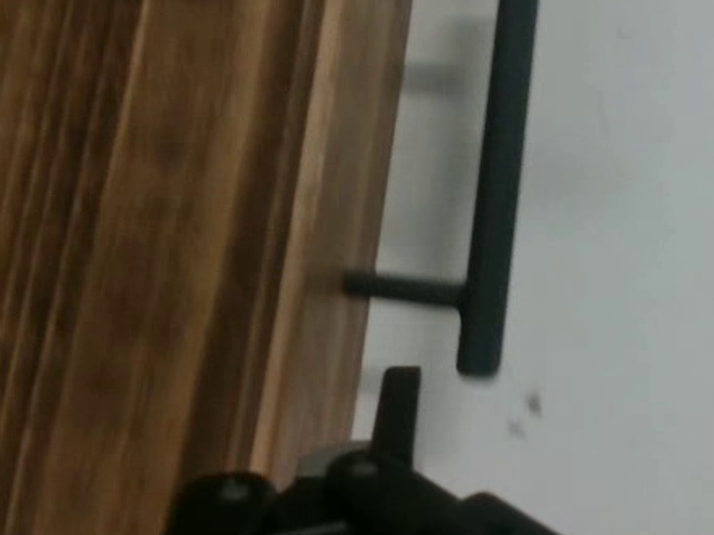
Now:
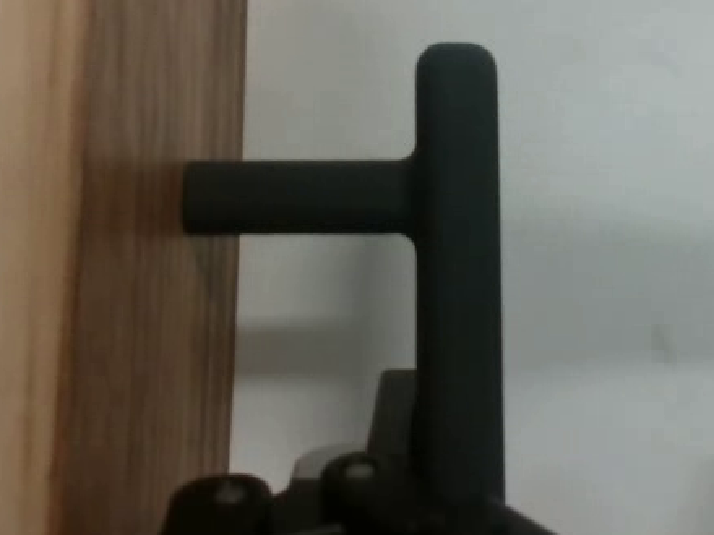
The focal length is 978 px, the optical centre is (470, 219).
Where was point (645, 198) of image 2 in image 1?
out of view
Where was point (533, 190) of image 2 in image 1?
out of view
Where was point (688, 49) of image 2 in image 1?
out of view
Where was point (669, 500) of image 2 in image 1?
out of view
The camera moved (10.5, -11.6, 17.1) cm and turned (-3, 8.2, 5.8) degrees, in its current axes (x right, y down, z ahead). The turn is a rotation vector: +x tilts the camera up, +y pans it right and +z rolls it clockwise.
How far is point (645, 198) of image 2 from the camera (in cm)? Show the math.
Same point in image 1: out of view, so can't triangulate
Estimated depth ≈ 25.7 cm
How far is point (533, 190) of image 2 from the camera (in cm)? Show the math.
Same point in image 1: out of view, so can't triangulate
Estimated depth ≈ 25.8 cm
